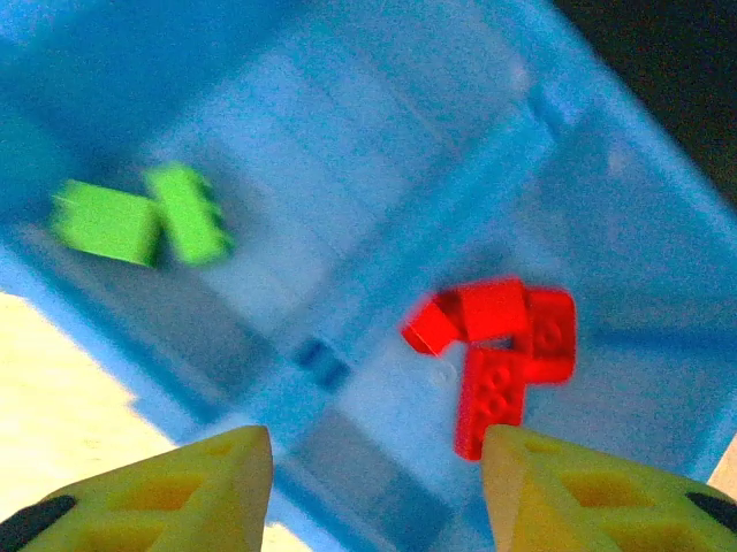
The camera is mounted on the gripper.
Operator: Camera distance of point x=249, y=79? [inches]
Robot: 10.5 in.
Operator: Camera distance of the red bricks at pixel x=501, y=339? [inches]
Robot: 11.2 in.
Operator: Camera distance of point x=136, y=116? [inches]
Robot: 9.1 in.
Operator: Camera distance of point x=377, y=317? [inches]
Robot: 6.3 in.
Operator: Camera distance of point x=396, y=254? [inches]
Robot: 6.5 in.
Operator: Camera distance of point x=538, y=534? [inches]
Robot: 2.5 in.
